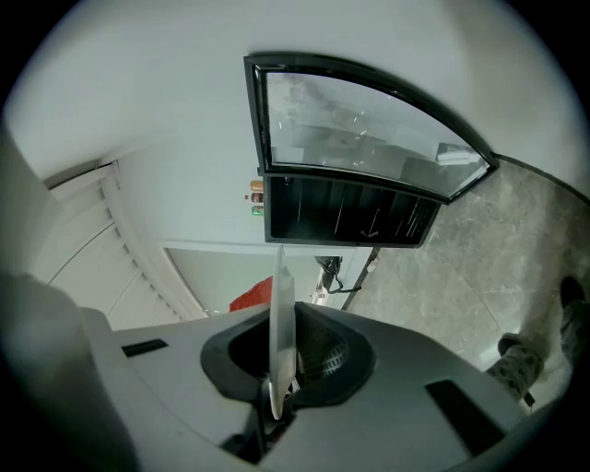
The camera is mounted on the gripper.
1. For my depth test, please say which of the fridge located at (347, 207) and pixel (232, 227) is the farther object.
pixel (232, 227)
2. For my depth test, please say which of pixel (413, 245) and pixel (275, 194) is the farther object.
pixel (413, 245)
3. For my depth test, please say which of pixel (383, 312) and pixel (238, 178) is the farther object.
pixel (383, 312)
